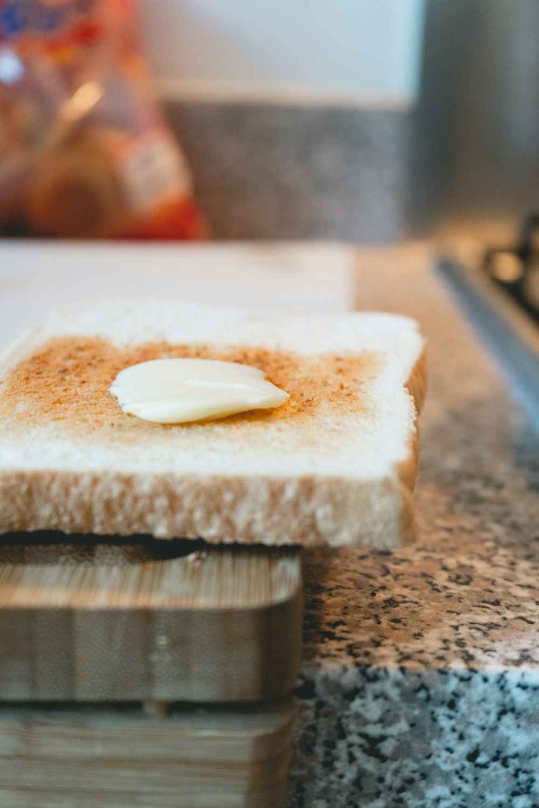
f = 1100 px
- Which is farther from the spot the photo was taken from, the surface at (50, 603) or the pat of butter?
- The pat of butter.
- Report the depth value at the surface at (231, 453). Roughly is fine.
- 241 mm.
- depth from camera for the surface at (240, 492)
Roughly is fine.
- 231 mm.
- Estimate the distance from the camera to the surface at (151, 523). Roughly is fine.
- 233 mm.
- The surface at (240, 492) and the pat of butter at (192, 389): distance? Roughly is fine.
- 33 mm.
